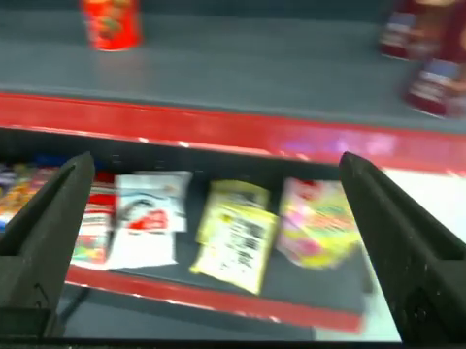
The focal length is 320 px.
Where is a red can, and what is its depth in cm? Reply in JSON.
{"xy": [112, 15], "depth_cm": 41.1}
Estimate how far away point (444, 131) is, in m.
0.30
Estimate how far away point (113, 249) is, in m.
0.68
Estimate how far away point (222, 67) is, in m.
0.40
